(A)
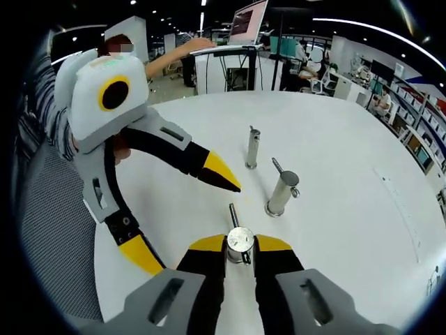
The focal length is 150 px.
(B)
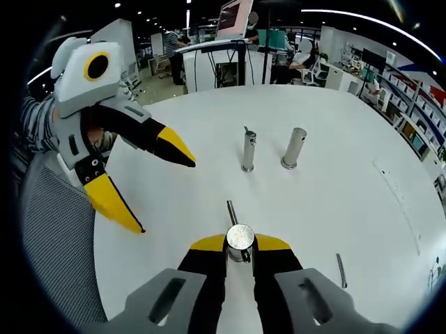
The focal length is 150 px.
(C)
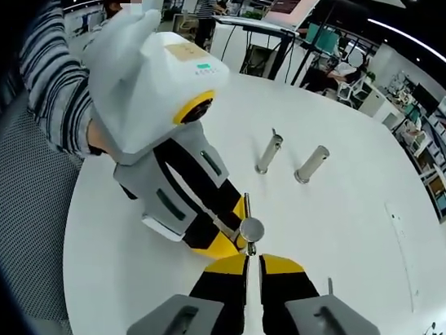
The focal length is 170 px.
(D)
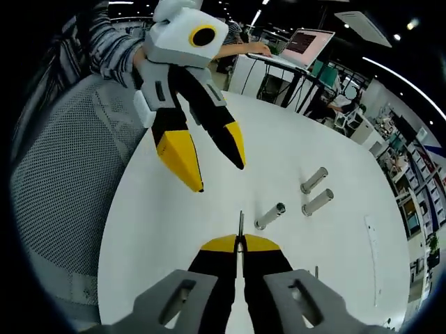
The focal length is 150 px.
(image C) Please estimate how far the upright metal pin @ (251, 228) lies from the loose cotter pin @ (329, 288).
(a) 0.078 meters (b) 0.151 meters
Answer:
(b) 0.151 meters
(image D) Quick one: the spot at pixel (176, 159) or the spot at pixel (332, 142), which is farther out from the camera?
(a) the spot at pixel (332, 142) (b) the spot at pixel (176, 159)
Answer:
(a) the spot at pixel (332, 142)
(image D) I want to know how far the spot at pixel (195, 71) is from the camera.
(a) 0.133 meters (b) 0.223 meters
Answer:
(a) 0.133 meters
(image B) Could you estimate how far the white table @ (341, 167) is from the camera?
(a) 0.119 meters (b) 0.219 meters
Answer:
(b) 0.219 meters
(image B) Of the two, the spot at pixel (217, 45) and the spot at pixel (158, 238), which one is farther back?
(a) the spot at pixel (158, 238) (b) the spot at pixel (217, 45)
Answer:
(b) the spot at pixel (217, 45)
